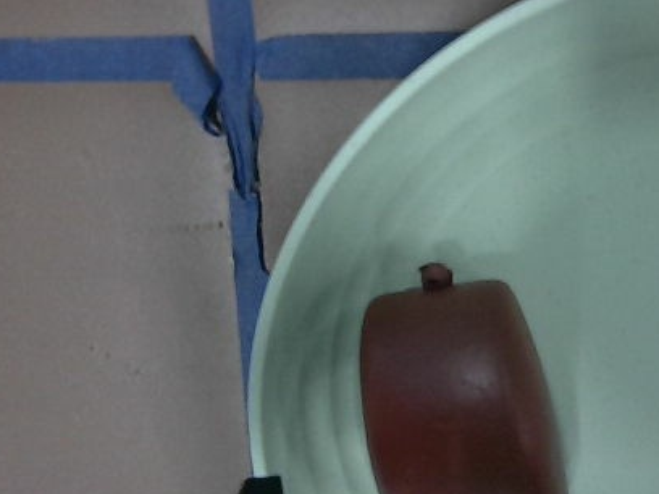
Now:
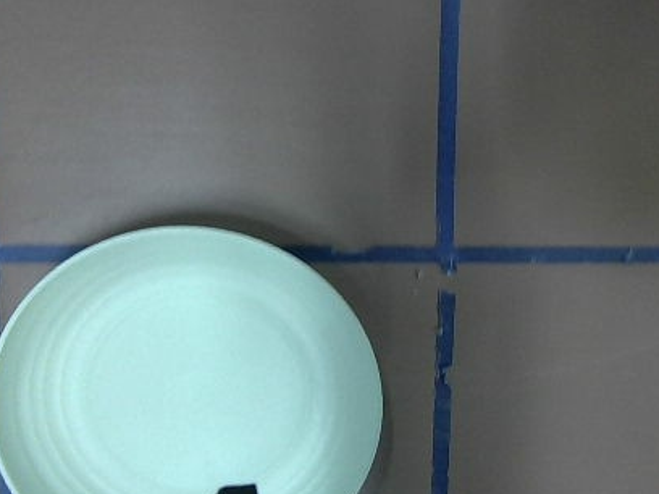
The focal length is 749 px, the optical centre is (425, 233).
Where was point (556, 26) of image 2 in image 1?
out of view
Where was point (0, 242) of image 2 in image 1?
[261, 33]
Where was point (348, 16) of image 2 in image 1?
out of view
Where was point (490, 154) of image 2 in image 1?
out of view
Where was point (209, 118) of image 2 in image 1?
out of view
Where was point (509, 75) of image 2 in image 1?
out of view
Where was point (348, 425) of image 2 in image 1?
out of view
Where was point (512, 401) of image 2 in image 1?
out of view
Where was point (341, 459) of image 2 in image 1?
out of view
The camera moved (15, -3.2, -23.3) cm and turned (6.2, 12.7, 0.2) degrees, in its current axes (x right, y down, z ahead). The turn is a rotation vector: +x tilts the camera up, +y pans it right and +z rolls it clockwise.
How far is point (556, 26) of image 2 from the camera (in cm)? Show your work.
Match in image 1: out of view, so can't triangulate
Depth by eye ~ 40.6 cm
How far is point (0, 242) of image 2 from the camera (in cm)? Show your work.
Match in image 1: (261, 33)
Lens distortion: small
Corrected for the turn = (261, 33) rotated by (-6.2, -12.7, -0.2) degrees = (81, 107)
Disparity in y = 107 - 242 = -135 px
Pixels from centre = 107 - 233 = -126 px
Depth = (focal length * move down - pixels from centre * move ahead) / disparity = (749 * (-3.2) - (-126) * (-23.3)) / (-135) = (-2396.8 - 2935.8) / (-135) = -5332.6 / (-135) = 39.5 cm
